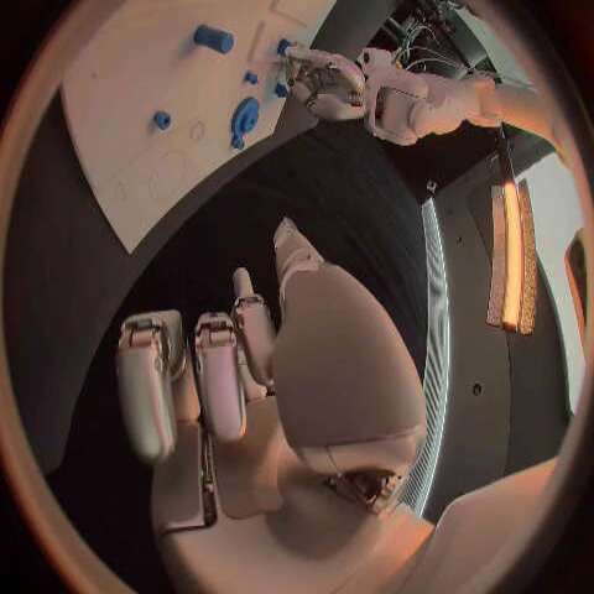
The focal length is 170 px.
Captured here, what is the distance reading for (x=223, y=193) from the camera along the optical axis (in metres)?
0.35

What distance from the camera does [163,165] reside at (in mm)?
147

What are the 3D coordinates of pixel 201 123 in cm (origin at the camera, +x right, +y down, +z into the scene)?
(-12.1, -18.5, 15.6)

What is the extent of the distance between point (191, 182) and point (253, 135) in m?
0.17

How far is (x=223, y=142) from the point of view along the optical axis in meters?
0.23

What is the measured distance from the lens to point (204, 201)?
1.031 feet

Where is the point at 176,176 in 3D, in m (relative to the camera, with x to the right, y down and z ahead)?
(-0.167, -0.139, 0.182)

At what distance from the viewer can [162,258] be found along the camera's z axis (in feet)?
0.85

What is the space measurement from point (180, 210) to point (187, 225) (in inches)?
1.38

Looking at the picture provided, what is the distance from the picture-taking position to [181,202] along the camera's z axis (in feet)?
0.83

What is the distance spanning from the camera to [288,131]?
1.516ft

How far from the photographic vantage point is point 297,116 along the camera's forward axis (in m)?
0.43

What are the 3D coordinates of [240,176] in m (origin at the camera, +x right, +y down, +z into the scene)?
(-0.137, -0.257, 0.387)

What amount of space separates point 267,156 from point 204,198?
264 mm

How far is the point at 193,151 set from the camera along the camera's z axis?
18.1 centimetres

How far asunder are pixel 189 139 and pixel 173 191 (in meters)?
0.07

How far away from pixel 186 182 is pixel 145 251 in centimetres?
11.7

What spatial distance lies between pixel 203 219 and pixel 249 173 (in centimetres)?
18.1
